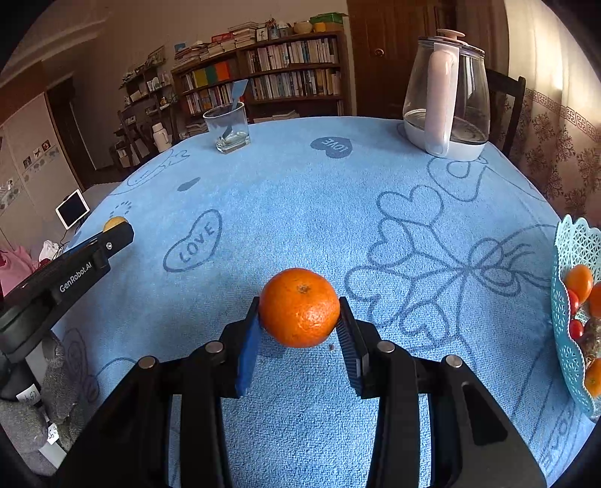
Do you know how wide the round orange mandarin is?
Approx. 3.7 centimetres

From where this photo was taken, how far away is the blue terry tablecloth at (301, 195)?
Approx. 23.9 centimetres

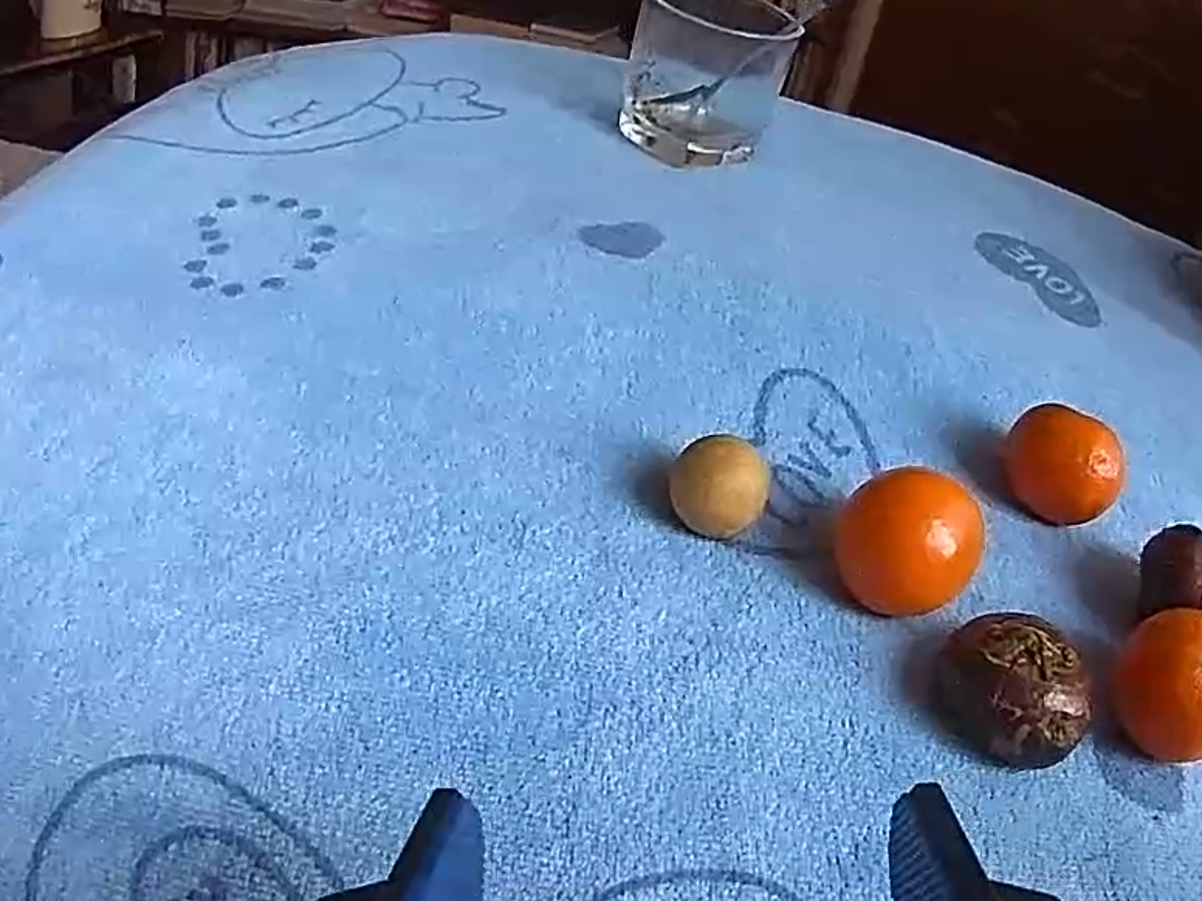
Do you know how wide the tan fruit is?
Approx. 2.6 centimetres

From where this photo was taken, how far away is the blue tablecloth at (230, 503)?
Approx. 20.5 centimetres

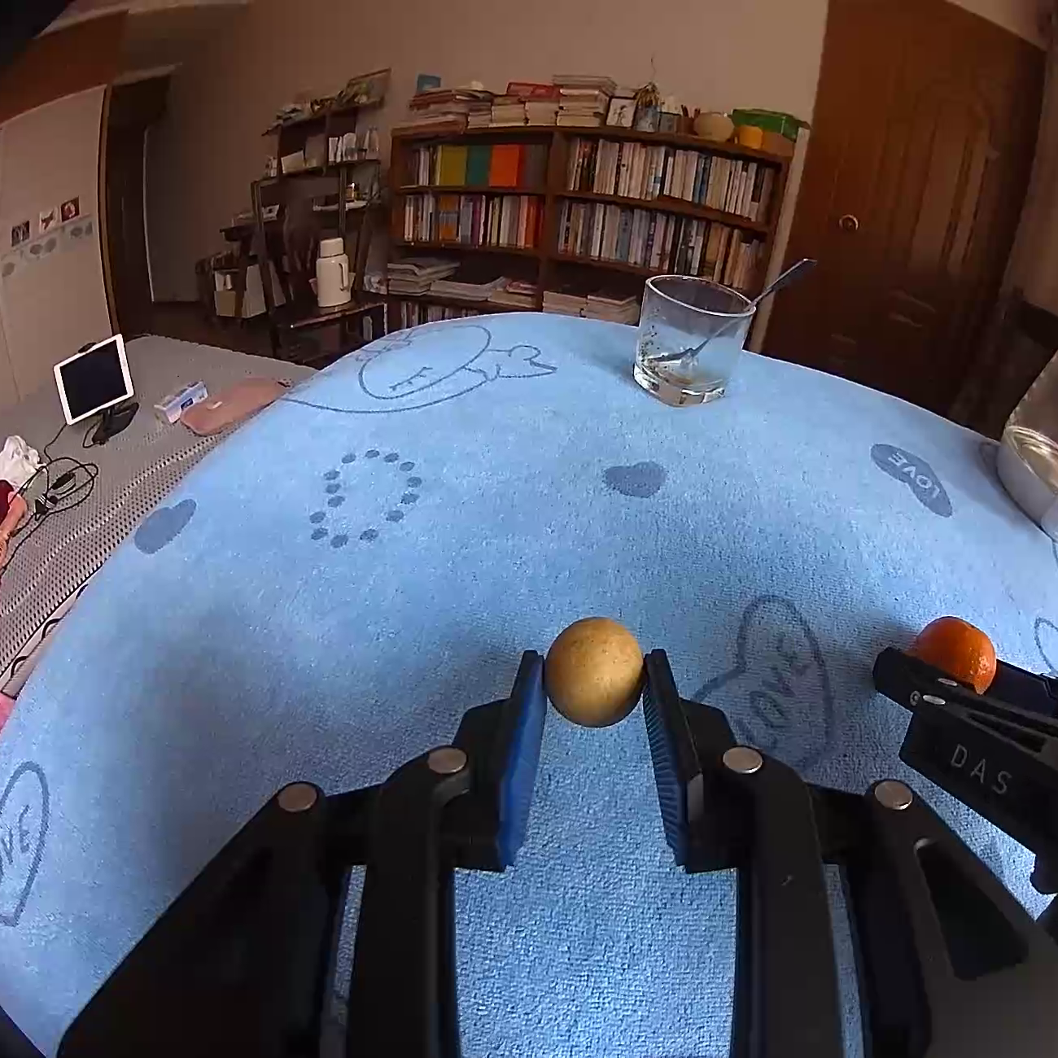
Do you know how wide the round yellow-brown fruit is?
Approx. 2.3 centimetres

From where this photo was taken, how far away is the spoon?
Approx. 25.3 centimetres

